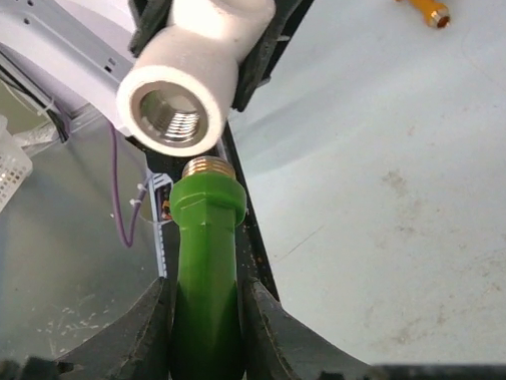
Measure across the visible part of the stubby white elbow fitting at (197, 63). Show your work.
Physical span ≈ 3.3 cm
Edge pixels: (149, 43), (237, 81)
Span in pixels = √((237 − 149)² + (81 − 43)²) = 96 px
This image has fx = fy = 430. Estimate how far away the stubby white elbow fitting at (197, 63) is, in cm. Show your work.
Distance = focal length × physical span / span in pixels = 430 × 3.3 / 96 = 14.8 cm
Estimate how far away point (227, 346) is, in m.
0.119
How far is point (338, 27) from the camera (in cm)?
63.2
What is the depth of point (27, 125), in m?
0.916
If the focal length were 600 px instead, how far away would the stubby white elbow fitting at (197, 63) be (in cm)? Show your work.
Distance = focal length × physical span / span in pixels = 600 × 3.3 / 96 = 20.6 cm
